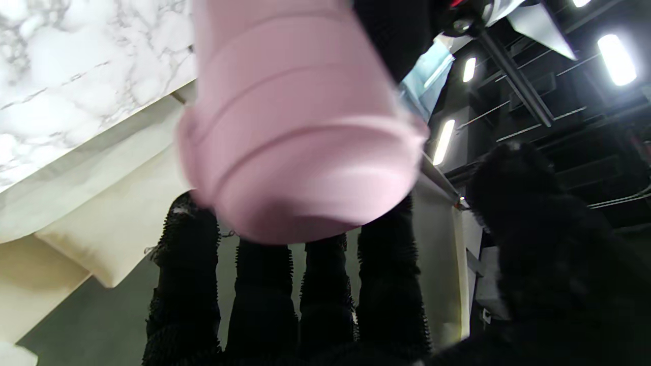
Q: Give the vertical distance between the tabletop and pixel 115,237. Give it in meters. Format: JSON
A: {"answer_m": 0.102}
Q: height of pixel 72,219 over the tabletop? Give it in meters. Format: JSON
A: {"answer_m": 0.033}
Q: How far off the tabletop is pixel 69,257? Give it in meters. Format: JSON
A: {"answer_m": 0.080}
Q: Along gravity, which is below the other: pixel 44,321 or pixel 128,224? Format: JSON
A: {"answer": "pixel 128,224"}
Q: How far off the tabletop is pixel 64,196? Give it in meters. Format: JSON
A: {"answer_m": 0.000}
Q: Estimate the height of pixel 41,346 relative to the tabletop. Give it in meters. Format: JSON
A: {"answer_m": 0.152}
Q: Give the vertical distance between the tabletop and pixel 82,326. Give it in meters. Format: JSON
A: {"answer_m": 0.172}
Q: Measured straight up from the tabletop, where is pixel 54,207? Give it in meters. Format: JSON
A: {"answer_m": 0.000}
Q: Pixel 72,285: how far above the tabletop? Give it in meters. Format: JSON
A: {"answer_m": 0.116}
